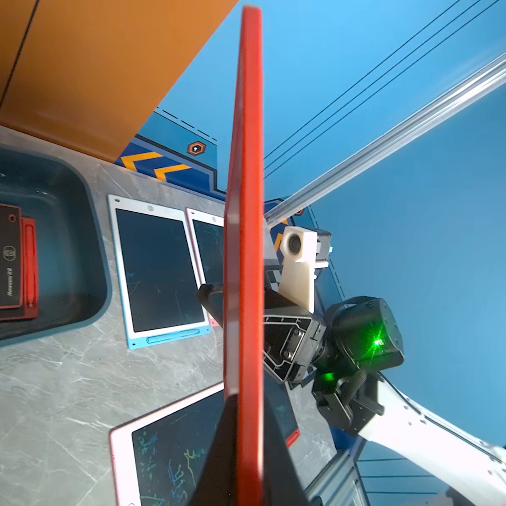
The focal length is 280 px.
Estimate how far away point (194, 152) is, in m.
0.674
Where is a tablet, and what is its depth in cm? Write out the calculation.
Position in the image: (158, 273)
Opposite edges: (141, 201), (170, 341)
Size in pixels = √((170 − 141)² + (341 − 201)²) = 143 px
Physical size ≈ 28.0 cm
Depth = focal length × physical size ÷ size in pixels = 280 × 28.0 ÷ 143 = 54.8 cm
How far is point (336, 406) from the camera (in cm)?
34.3
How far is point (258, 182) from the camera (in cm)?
6.2
